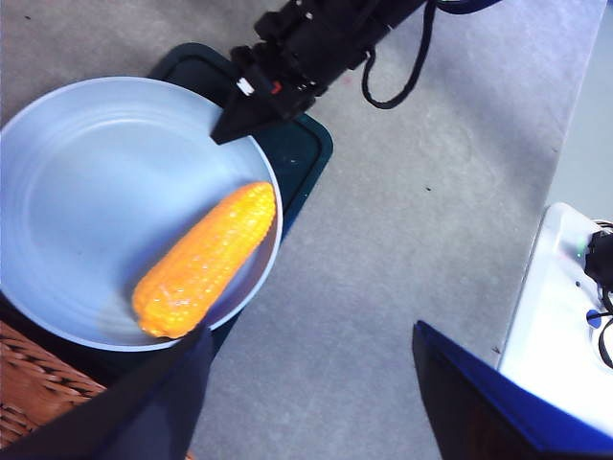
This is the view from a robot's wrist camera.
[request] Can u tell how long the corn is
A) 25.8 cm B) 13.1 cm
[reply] B
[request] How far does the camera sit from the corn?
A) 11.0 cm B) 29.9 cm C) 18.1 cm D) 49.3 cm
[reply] B
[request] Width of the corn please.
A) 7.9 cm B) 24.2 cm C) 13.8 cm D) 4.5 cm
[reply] D
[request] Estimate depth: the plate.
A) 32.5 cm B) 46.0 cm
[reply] A
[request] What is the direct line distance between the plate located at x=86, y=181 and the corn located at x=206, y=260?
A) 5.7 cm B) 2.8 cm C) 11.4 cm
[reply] C
